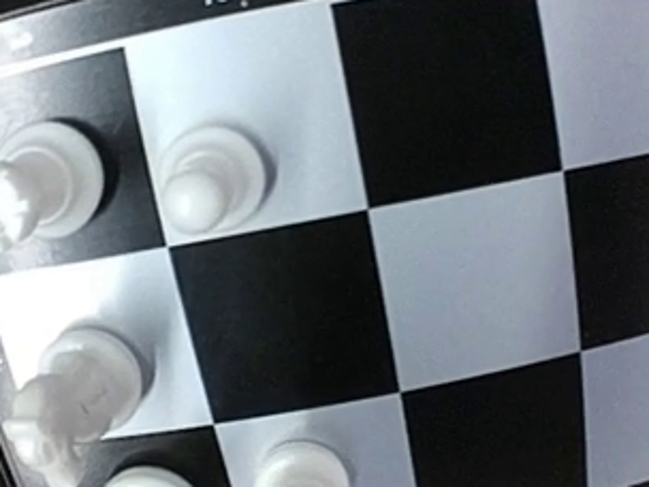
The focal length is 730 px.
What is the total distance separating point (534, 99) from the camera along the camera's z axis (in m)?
0.108

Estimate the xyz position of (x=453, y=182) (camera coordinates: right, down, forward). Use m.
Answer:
(0.020, -0.009, 0.111)

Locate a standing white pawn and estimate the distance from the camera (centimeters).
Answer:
(306,485), 12.3 centimeters

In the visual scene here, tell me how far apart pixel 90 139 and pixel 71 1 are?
0.071 feet

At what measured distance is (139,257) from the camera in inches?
4.43

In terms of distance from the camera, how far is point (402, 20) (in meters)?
0.105

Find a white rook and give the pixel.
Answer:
(50, 180)

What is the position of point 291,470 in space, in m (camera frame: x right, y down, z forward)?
(-0.006, 0.039, 0.122)

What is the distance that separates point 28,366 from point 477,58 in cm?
8.9

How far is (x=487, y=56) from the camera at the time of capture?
0.348 ft

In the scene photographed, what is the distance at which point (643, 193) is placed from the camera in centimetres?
11.2

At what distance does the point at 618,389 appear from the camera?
0.121 m

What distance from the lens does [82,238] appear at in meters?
0.111

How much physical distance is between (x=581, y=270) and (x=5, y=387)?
100mm

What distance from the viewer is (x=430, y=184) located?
11.1cm
